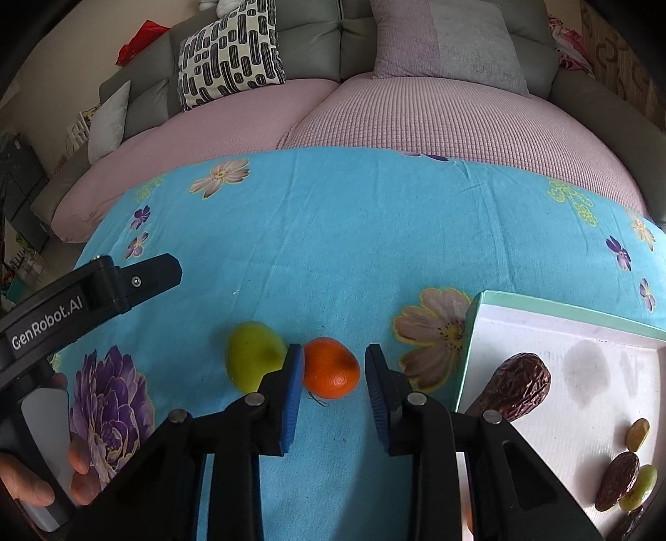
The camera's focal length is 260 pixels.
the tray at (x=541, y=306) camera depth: 0.116 meters
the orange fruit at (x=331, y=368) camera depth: 0.123 meters
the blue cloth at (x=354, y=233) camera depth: 0.203 meters
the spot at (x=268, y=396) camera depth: 0.082 meters
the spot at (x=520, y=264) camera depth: 0.162 meters
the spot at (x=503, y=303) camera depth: 0.126 meters
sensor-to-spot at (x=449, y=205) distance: 0.204 meters
